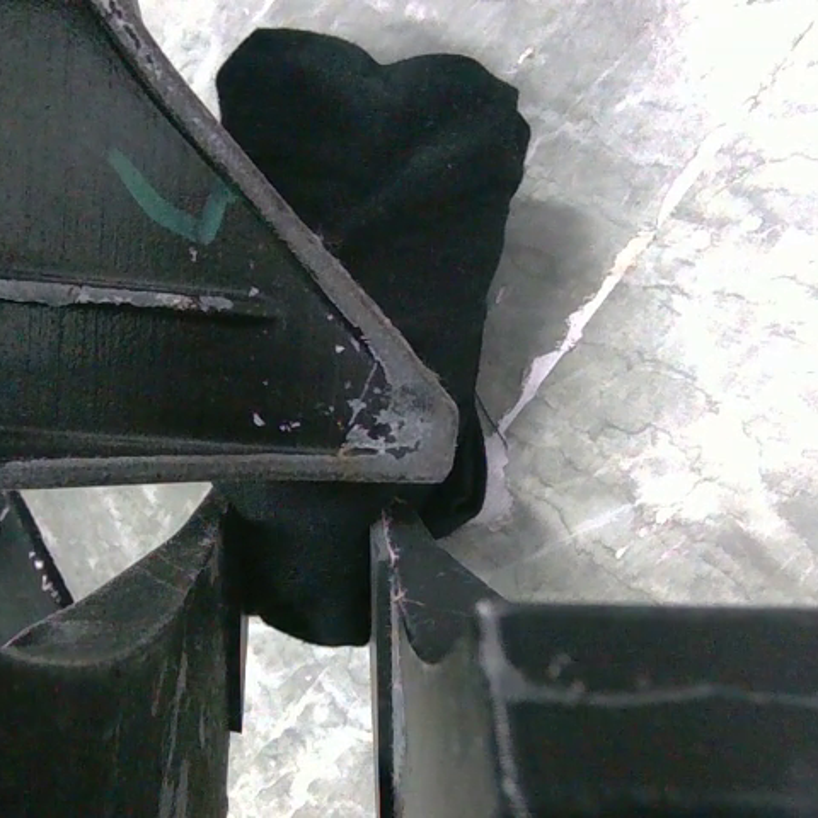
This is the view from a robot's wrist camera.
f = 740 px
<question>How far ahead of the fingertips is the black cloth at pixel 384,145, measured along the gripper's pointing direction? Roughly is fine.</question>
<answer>Still 4 cm.</answer>
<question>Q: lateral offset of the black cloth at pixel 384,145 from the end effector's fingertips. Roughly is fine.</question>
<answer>Around 1 cm to the right.</answer>
